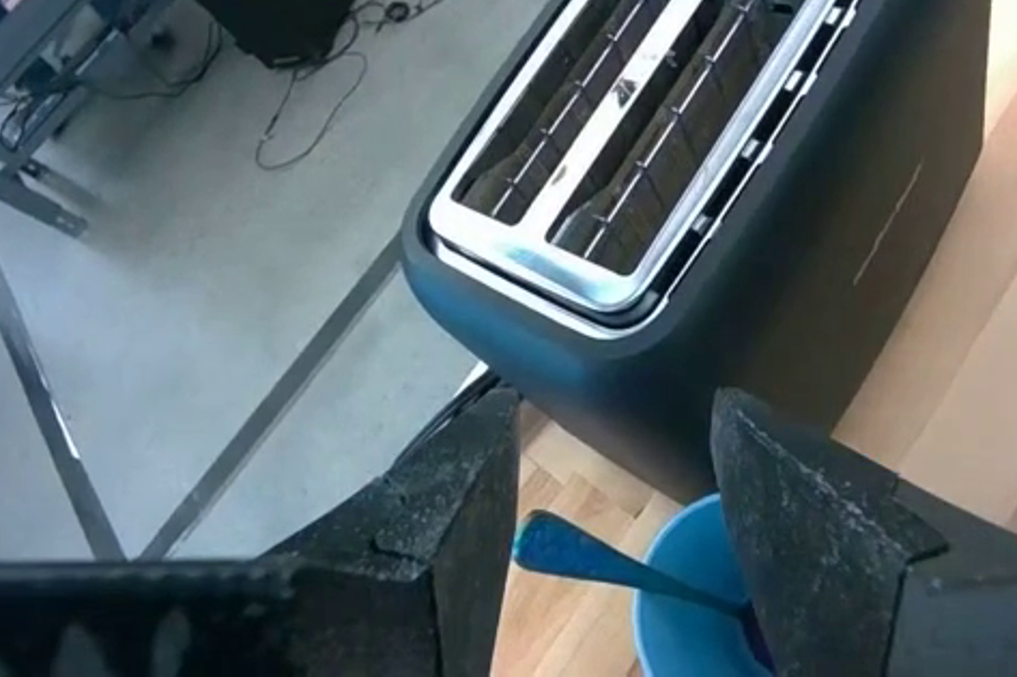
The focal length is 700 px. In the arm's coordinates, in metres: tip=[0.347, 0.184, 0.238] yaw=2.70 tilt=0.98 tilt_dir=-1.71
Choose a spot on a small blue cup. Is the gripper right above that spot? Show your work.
Small blue cup: at (674, 637)
Going straight down, the gripper lands at: (808, 619)
Error right in the image ≈ -0.037 m
Error up in the image ≈ -0.013 m
Image right, in the arm's axes = (cos(yaw), sin(yaw)) = (cos(2.70), sin(2.70)) = (-0.904, 0.427)
Image up, in the arm's axes = (-sin(yaw), cos(yaw)) = (-0.427, -0.904)
Move = error right × image right + error up × image up = -0.037 × (-0.904, 0.427) + (-0.013) × (-0.427, -0.904) = (0.039, -0.004) m
Target = tip + move = (0.347, 0.184) + (0.039, -0.004) = (0.386, 0.180) m
Length of the move = √(0.039² + (-0.004)²) = 0.039 m
Lined up (within 0.02 m)? 0.039 ≥ 0.02, so no
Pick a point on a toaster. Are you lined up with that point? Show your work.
Toaster: at (723, 183)
Going straight down, the gripper lands at: (808, 619)
Error right in the image ≈ 0.015 m, after correcting for the viewing angle (in raw pixels, the point is left of the landing spot)
Error up in the image ≈ 0.092 m
Image right, in the arm's axes = (cos(yaw), sin(yaw)) = (cos(2.70), sin(2.70)) = (-0.904, 0.427)
Image up, in the arm's axes = (-sin(yaw), cos(yaw)) = (-0.427, -0.904)
Move = error right × image right + error up × image up = 0.015 × (-0.904, 0.427) + 0.092 × (-0.427, -0.904) = (-0.053, -0.077) m
Target = tip + move = (0.347, 0.184) + (-0.053, -0.077) = (0.294, 0.107) m
Length of the move = √((-0.053)² + (-0.077)²) = 0.093 m
Lined up (within 0.02 m)? 0.093 ≥ 0.02, so no
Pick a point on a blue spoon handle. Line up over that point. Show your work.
Blue spoon handle: at (600, 562)
Going straight down, the gripper lands at: (808, 619)
Error right in the image ≈ -0.047 m
Error up in the image ≈ 0.004 m
Image right, in the arm's axes = (cos(yaw), sin(yaw)) = (cos(2.70), sin(2.70)) = (-0.904, 0.427)
Image up, in the arm's axes = (-sin(yaw), cos(yaw)) = (-0.427, -0.904)
Move = error right × image right + error up × image up = -0.047 × (-0.904, 0.427) + 0.004 × (-0.427, -0.904) = (0.041, -0.024) m
Target = tip + move = (0.347, 0.184) + (0.041, -0.024) = (0.388, 0.160) m
Length of the move = √(0.041² + (-0.024)²) = 0.048 m
Lined up before the move (within 0.02 m)? 0.048 ≥ 0.02, so no
